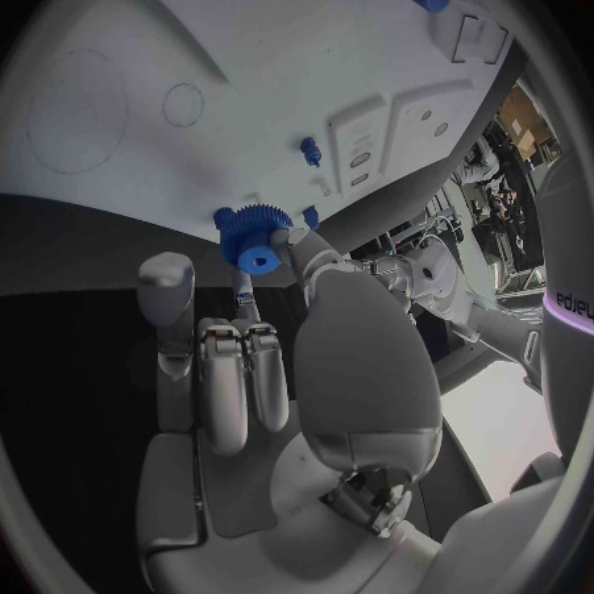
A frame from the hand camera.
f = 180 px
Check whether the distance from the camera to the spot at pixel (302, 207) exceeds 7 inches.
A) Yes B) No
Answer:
A)
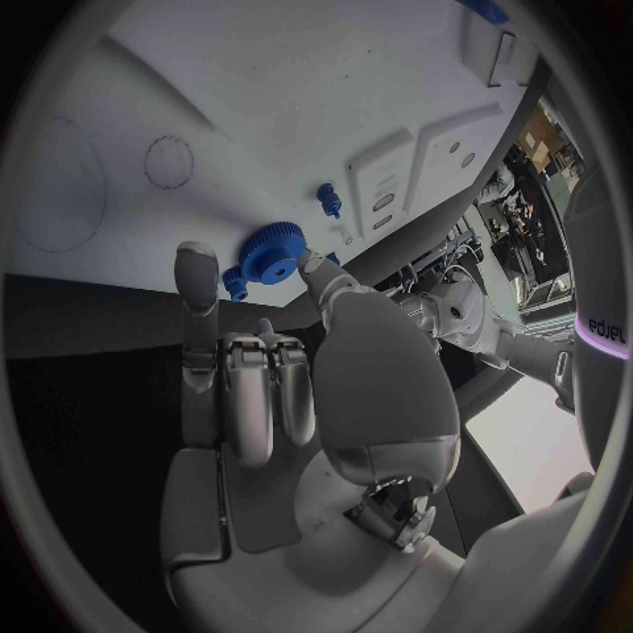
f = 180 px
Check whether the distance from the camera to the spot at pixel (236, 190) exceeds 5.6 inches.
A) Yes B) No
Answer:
B)
